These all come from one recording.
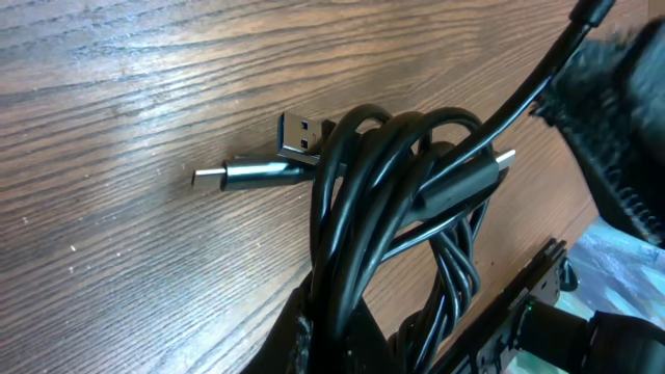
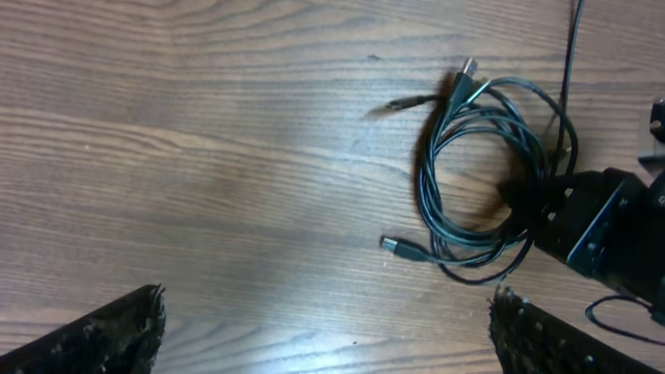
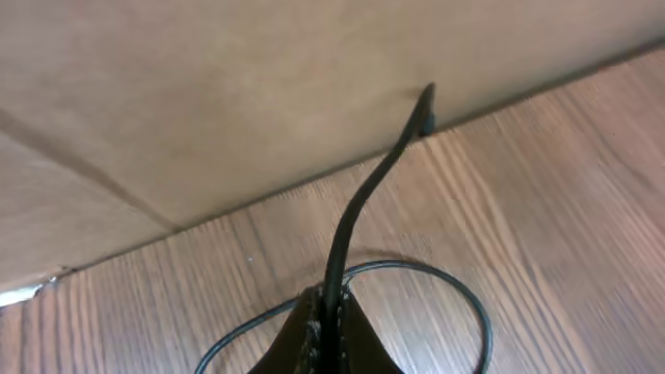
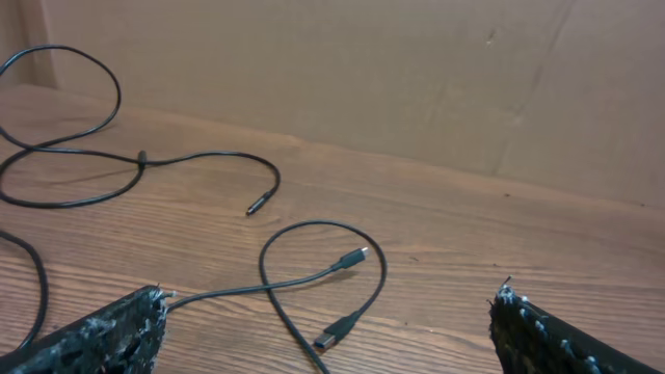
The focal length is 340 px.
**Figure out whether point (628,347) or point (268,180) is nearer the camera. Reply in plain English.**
Of the two, point (268,180) and point (628,347), the one nearest the camera is point (628,347).

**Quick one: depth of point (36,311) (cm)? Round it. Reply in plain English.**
Point (36,311) has a depth from the camera of 25 cm.

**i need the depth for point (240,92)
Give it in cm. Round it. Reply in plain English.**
The range from the camera to point (240,92) is 59 cm.

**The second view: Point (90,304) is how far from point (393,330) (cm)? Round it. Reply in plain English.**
In the real scene, point (393,330) and point (90,304) are separated by 27 cm, point to point.

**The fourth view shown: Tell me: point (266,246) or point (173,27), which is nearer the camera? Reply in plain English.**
Between point (266,246) and point (173,27), the one closer to the camera is point (266,246).

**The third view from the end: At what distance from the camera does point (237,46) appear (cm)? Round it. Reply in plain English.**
Point (237,46) appears at a camera distance of 28 cm.

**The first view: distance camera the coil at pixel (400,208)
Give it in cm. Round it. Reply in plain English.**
The depth of the coil at pixel (400,208) is 9 cm.

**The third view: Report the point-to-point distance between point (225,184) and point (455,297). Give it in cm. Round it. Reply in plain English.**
Point (225,184) and point (455,297) are 17 cm apart.

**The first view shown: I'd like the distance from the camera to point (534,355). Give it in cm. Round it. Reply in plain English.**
Along the camera's viewing axis, point (534,355) is 38 cm out.

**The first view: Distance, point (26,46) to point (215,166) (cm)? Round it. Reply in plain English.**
Measured point to point, point (26,46) and point (215,166) are 10 cm apart.

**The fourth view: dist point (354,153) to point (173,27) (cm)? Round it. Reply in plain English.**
Between point (354,153) and point (173,27), the distance is 37 cm.

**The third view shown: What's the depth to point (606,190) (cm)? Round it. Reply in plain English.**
Point (606,190) sits 26 cm from the camera.

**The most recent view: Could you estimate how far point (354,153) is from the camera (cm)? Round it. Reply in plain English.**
From where the picture was taken, point (354,153) is about 61 cm away.

